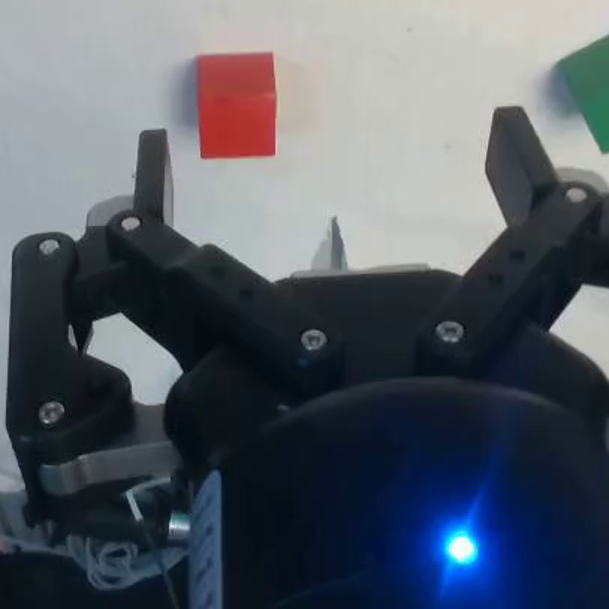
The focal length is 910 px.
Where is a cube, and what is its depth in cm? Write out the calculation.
Location: (237, 84)
Edges: (235, 54), (239, 155)
Apparent span = sqrt((239 - 235)^2 + (155 - 54)^2) = 101 px
Actual span ≈ 6.7 cm
Distance = focal length * actual span / apparent span = 910 * 6.7 / 101 = 60.4 cm
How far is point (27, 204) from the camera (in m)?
0.695
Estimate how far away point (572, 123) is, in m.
0.644
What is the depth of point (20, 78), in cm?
61.4
